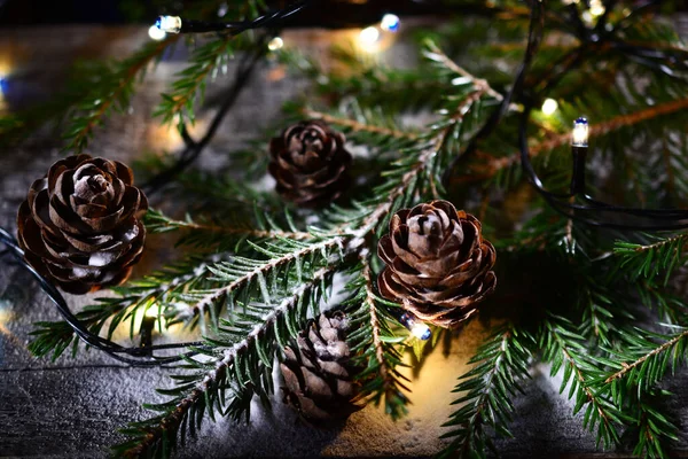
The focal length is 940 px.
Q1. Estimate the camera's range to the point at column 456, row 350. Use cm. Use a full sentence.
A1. The point at column 456, row 350 sits 25.1 centimeters from the camera.

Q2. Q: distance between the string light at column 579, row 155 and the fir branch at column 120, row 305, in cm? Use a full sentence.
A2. The vector from the string light at column 579, row 155 to the fir branch at column 120, row 305 has a length of 12.3 centimeters.

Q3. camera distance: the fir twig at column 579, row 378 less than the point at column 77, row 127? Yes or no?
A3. yes

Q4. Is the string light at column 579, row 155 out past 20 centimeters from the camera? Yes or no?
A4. yes

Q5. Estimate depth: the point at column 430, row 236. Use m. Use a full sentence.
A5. The camera sees the point at column 430, row 236 at a depth of 0.218 meters.

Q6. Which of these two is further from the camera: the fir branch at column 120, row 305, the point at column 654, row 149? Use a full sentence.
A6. Depth comparison of the fir branch at column 120, row 305 and the point at column 654, row 149: the farther is the point at column 654, row 149.

